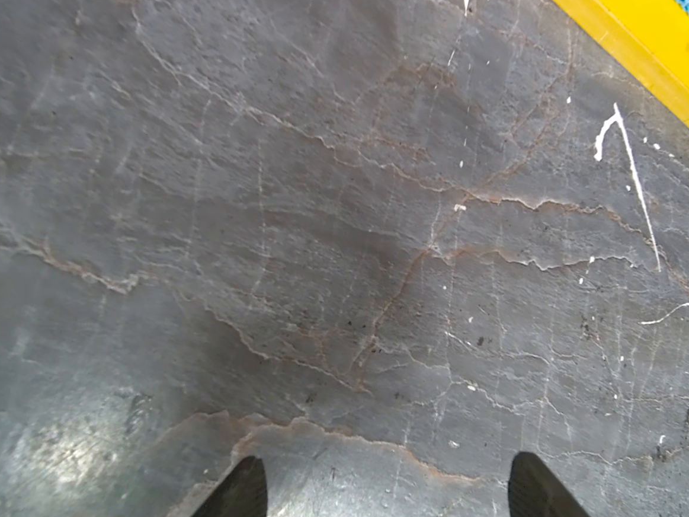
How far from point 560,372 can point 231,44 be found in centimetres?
15.5

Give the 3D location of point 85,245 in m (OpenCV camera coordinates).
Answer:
(-0.066, -0.003, 0.110)

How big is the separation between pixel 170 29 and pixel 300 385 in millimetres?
101

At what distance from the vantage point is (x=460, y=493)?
0.439ft

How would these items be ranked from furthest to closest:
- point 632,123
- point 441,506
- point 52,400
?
point 632,123 > point 441,506 > point 52,400

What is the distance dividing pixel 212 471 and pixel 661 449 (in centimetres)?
18.0

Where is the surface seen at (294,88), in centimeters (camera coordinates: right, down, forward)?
(-1.4, -4.9, 12.3)

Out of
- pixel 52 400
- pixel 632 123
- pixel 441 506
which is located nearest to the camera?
pixel 52 400

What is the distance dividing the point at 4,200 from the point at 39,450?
2.29 inches

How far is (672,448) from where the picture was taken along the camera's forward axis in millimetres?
159

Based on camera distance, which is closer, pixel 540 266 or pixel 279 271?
pixel 279 271

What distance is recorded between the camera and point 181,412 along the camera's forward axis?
11.4 cm

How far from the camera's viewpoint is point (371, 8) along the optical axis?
0.13 meters

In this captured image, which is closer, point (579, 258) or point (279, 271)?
point (279, 271)

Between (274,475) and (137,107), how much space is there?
0.340 ft

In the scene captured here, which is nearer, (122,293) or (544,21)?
(122,293)

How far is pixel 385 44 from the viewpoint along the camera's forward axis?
13.1 cm

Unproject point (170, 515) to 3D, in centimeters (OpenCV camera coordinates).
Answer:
(-4.6, 6.5, 11.3)

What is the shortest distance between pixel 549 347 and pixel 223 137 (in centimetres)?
13.2

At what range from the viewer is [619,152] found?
6.08 inches

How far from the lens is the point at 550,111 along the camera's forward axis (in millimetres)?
146

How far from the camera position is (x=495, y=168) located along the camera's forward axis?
140mm

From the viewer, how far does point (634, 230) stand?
0.511 ft
